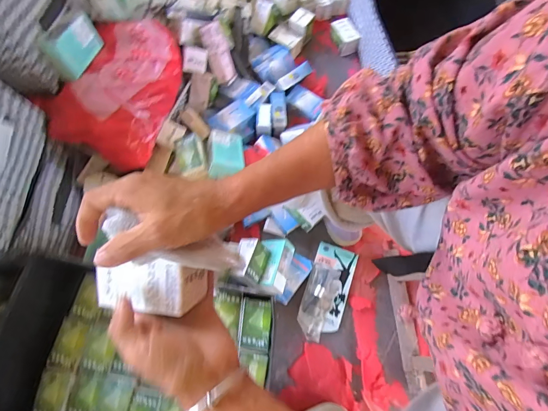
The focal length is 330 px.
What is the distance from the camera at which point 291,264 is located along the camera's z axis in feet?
2.36

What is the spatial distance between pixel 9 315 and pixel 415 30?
1209mm

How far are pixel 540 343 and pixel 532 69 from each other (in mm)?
147

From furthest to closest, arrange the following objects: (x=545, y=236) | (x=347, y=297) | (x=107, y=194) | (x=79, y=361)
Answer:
(x=347, y=297)
(x=79, y=361)
(x=107, y=194)
(x=545, y=236)

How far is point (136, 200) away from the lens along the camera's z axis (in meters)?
0.25

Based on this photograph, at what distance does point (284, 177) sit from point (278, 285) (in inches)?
16.75

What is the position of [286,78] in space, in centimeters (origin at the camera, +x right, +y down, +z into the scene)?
(3.2, -33.2, 86.0)

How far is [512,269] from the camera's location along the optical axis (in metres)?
0.20

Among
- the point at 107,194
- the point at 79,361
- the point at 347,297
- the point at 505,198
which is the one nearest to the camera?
the point at 505,198

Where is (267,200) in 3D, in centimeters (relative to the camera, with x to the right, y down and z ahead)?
(-0.5, -0.4, 28.5)

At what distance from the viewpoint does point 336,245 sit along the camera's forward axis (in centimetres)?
75.7

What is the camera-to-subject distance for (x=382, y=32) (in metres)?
0.75

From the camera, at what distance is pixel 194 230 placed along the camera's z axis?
25.6cm

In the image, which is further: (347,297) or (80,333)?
(347,297)

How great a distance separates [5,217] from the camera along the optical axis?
1.867ft

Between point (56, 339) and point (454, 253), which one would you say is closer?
point (454, 253)

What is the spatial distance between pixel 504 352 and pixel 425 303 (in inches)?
2.99

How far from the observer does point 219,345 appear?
0.894ft

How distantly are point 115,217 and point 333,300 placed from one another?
55.7 centimetres

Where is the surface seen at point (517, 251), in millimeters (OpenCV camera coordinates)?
(143, 27, 194)

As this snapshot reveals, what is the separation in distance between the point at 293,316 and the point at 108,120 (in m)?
0.56

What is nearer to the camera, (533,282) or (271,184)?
(533,282)

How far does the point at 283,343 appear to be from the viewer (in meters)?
0.72
